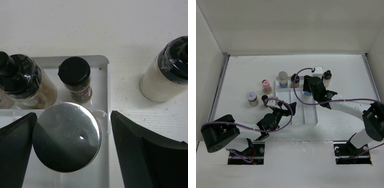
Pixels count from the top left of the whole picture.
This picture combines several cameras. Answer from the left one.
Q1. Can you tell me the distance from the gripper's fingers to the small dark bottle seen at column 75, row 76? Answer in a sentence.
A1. Distance from the claw tips to the small dark bottle seen at column 75, row 76 is estimated at 0.062 meters.

